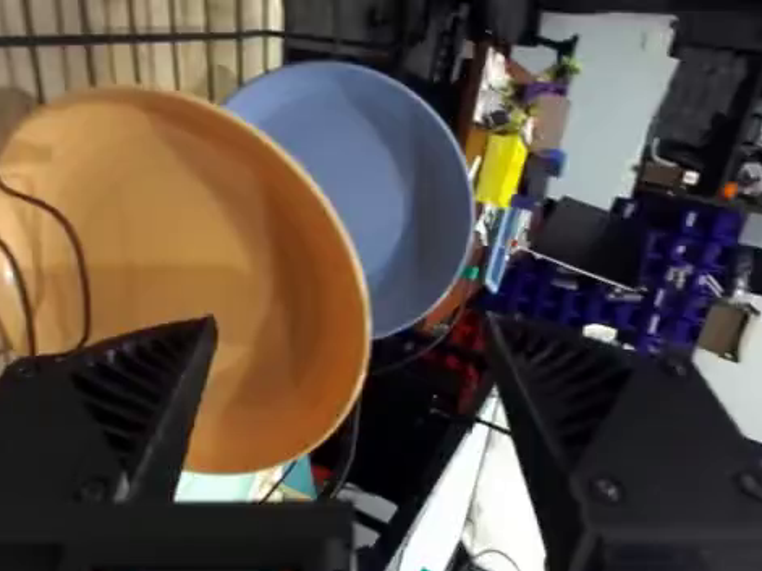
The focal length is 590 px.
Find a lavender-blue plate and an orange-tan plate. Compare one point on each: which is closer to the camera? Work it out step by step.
Lavender-blue plate: at (385, 194), depth ≈ 36.3 cm
Orange-tan plate: at (191, 275), depth ≈ 26.6 cm
Compare the depths: 26.6 < 36.3
Closer to the camera: orange-tan plate
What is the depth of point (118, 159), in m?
0.247
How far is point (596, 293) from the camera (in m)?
3.865
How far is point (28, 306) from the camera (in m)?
0.271
